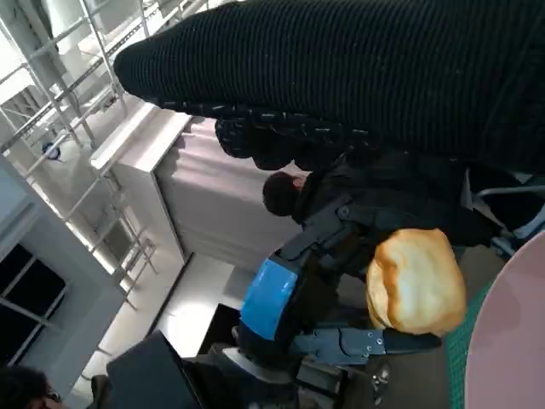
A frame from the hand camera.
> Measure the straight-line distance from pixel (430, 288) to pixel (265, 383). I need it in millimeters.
118 mm.
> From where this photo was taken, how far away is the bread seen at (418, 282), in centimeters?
18.0 cm.
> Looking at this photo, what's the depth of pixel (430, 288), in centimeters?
17.8 cm.
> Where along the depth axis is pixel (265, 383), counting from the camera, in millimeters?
216 mm.
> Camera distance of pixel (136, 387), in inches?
7.1 in.
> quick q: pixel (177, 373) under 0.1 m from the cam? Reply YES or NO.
NO.
